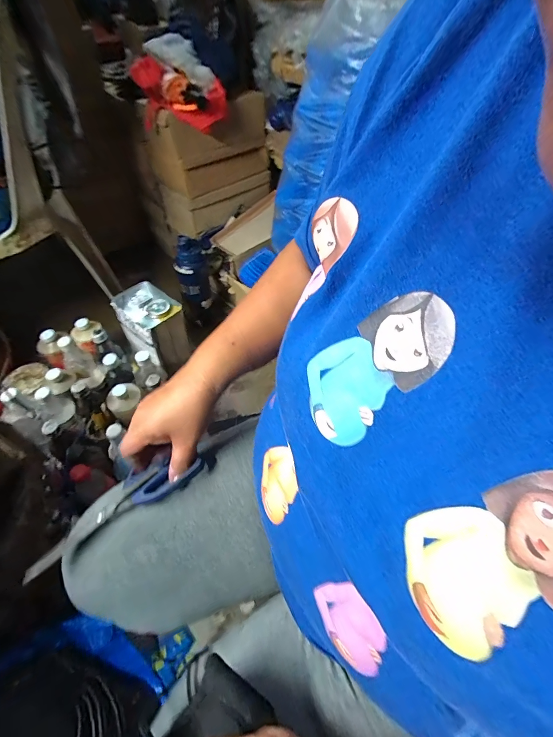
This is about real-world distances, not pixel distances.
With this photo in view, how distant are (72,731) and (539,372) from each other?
754 mm

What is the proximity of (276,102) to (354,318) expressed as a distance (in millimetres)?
1146

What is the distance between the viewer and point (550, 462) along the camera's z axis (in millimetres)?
127

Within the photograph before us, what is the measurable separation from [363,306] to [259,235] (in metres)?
1.105

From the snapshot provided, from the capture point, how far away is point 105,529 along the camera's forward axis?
329 millimetres

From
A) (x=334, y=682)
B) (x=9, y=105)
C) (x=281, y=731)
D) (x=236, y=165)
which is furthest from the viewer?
(x=236, y=165)

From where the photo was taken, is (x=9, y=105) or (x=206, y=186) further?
(x=206, y=186)

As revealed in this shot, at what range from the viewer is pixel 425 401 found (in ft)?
0.529

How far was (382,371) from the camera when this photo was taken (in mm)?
173

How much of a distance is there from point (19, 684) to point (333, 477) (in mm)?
663

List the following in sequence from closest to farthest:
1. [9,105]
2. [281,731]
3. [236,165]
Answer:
[281,731] < [9,105] < [236,165]

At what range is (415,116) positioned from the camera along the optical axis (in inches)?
6.50

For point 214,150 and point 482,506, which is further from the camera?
point 214,150

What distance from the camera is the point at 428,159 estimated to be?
162 mm

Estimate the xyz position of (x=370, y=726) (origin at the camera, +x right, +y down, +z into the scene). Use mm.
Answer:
(71, 270, 252)

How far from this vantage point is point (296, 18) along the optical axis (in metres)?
0.758

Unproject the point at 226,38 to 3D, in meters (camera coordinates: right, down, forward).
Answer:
(-0.134, -0.884, 0.895)

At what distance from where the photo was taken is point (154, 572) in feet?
1.074

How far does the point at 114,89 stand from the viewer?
3.176 feet

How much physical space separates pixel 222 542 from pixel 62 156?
91.5cm

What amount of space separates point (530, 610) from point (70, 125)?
104.0 cm

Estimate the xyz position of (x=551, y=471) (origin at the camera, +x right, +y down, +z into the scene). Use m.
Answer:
(0.104, 0.039, 0.126)

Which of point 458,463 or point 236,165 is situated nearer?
point 458,463
